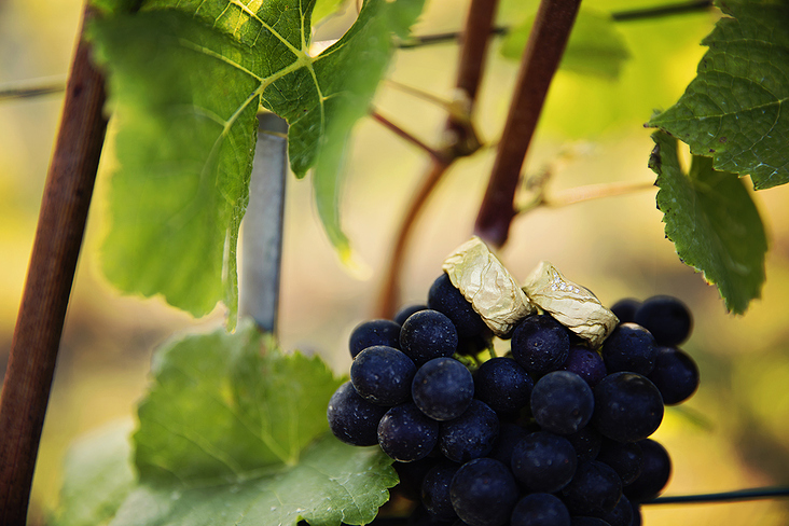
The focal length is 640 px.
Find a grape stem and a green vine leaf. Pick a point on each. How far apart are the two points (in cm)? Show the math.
Grape stem: pixel (406, 135), depth ≈ 18.7 cm
Green vine leaf: pixel (711, 222), depth ≈ 15.8 cm
Offset in the image plane ≈ 7.9 cm
Depth offset = 18.7 − 15.8 = 2.9 cm
Straight-line distance = √(offset in the image plane² + depth offset²) = √(7.9² + 2.9²) = 8.4 cm
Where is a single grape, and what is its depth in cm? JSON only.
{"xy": [626, 406], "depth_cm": 12.3}
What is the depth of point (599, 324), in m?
0.134
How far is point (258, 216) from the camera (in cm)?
17.7
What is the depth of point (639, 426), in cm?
12.3
